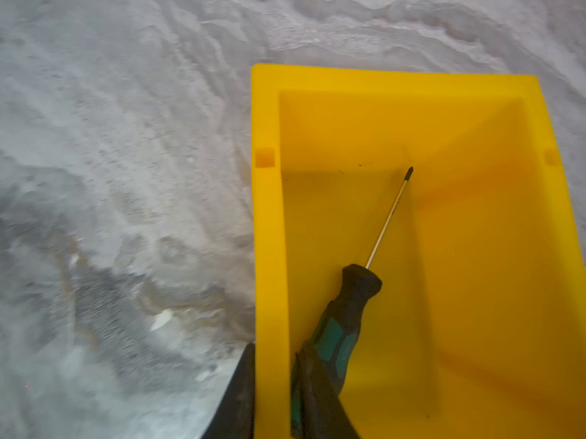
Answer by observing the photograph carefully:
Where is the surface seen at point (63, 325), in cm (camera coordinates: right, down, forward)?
(-12.6, 5.4, 13.0)

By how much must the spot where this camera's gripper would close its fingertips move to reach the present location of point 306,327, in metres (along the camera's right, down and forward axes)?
(0.013, 0.009, 0.048)

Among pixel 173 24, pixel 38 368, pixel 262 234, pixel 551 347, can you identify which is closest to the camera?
pixel 262 234

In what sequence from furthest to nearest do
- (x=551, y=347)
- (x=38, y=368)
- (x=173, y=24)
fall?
1. (x=173, y=24)
2. (x=38, y=368)
3. (x=551, y=347)

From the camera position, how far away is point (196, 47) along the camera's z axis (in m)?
0.170

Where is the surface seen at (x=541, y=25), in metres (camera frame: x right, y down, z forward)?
(0.210, -0.153, 0.216)

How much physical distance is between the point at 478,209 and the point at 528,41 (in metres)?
0.190

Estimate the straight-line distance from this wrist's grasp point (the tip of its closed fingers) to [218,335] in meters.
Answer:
0.059

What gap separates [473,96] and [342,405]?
0.382 ft

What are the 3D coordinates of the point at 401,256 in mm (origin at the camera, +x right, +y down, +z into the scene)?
(68, 22, 159)

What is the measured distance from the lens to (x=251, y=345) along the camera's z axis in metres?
0.088

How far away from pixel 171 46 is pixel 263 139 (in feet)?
0.477

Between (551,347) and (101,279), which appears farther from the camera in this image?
(101,279)

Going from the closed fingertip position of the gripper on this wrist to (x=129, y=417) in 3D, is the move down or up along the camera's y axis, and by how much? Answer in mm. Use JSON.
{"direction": "down", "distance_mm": 49}

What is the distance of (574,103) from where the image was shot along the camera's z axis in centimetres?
20.6

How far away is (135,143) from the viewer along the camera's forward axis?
153 millimetres

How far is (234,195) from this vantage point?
0.155 metres

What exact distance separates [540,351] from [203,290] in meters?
0.155

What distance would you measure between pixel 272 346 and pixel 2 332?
0.525ft

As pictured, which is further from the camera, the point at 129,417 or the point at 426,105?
the point at 129,417

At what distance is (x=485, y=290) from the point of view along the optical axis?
123mm

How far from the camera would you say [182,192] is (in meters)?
0.151

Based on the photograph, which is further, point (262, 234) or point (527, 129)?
point (527, 129)

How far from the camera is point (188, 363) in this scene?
0.444ft

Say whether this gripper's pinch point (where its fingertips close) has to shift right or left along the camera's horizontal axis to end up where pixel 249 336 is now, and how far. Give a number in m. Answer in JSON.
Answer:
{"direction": "left", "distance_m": 0.020}

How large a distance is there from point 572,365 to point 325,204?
117 mm

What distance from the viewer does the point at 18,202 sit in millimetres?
137
